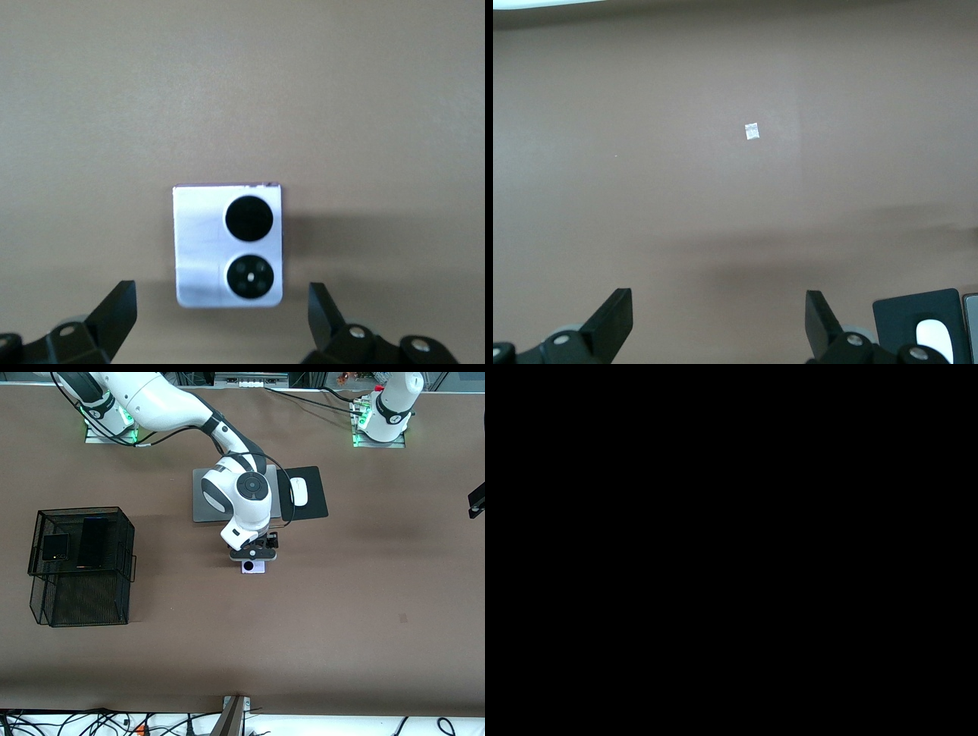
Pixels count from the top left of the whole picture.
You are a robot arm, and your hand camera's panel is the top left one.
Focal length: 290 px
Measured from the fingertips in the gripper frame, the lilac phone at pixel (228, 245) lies 0.0 centimeters to the right, 1.4 centimeters up and 3.5 centimeters forward.
